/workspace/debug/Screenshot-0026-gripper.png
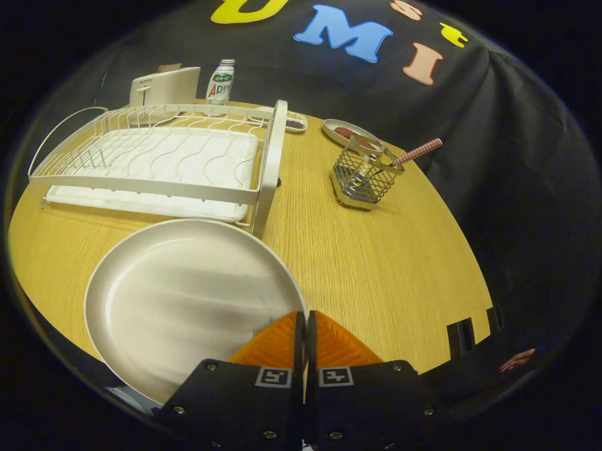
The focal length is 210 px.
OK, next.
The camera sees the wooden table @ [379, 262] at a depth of 254 mm.
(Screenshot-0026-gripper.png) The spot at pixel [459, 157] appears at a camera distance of 713 mm.
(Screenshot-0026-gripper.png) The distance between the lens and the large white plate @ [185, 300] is 141 mm.
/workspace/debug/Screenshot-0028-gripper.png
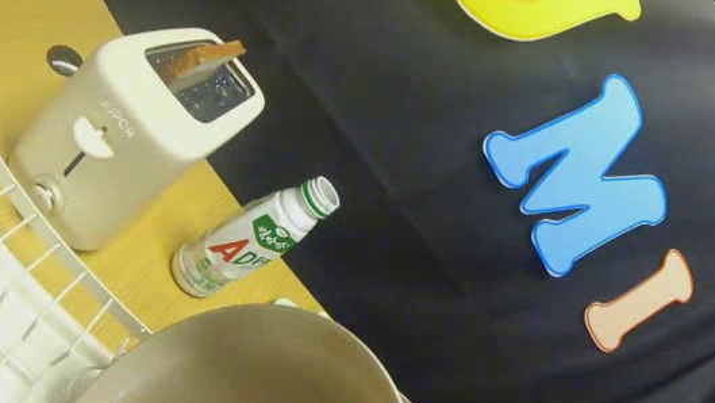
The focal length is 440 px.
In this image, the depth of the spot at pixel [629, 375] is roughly 893 mm.
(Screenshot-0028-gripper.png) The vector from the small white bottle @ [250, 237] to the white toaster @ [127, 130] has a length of 163 mm.
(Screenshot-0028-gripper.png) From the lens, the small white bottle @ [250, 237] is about 384 mm away.
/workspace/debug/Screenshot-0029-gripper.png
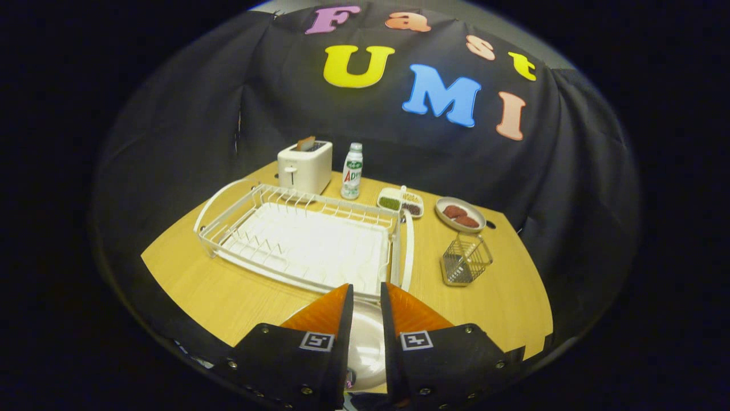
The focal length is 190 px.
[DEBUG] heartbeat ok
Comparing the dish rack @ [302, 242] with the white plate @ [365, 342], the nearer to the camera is the white plate.
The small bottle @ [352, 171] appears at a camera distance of 548 mm.
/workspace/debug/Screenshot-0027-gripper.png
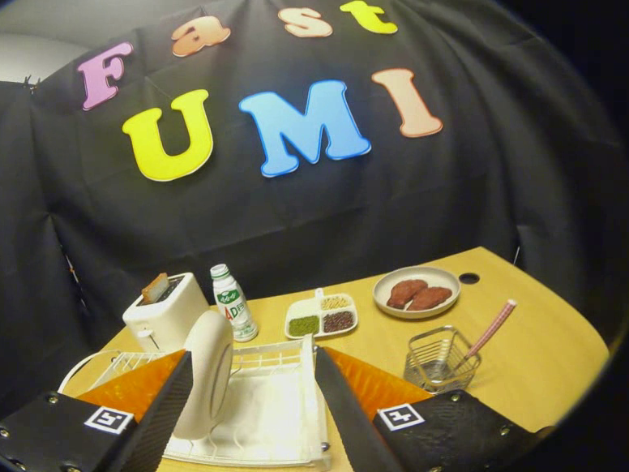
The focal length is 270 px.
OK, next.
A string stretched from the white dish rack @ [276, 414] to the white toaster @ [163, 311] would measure 286 mm.
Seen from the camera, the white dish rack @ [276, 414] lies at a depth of 304 mm.
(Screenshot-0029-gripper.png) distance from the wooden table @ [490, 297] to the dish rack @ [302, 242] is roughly 467 mm
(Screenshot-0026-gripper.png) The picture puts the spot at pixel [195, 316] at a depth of 136 mm.
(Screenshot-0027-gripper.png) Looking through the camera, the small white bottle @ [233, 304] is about 491 mm away.
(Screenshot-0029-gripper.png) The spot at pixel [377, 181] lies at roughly 767 mm from the camera.
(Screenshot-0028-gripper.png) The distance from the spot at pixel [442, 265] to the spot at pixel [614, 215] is 356 mm.
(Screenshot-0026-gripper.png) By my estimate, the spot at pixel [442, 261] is 302 mm from the camera.
